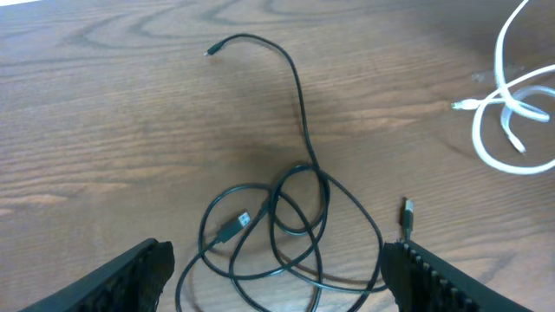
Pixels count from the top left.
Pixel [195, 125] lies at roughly 37 cm from the camera.
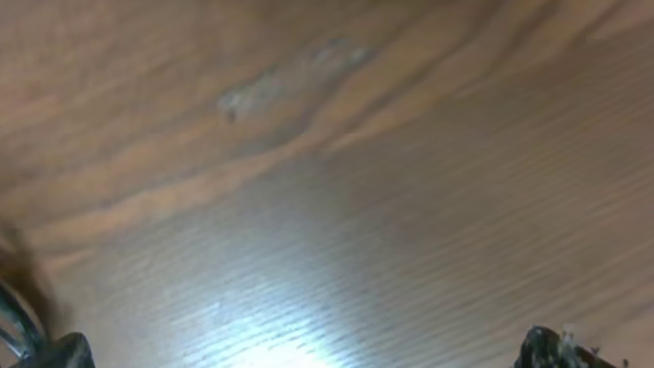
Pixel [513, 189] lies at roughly 28 cm from the camera.
